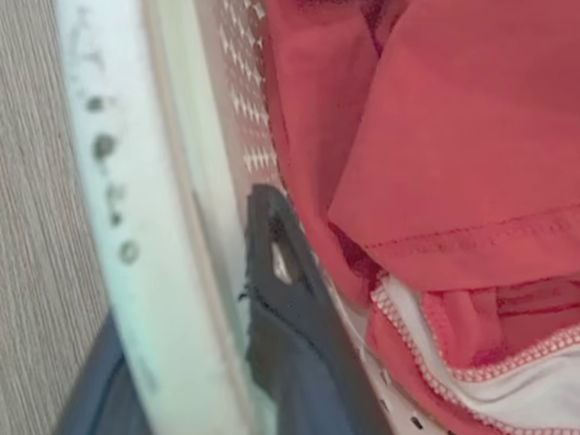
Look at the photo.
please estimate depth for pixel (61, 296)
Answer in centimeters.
About 37.5 centimeters.
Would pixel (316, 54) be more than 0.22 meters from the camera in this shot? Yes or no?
No.
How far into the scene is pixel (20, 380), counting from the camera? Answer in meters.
About 0.381 meters.
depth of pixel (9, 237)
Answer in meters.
About 0.367 meters.
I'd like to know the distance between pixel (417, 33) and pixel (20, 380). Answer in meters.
About 0.339 meters.
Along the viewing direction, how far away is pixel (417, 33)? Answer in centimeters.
About 14.3 centimeters.
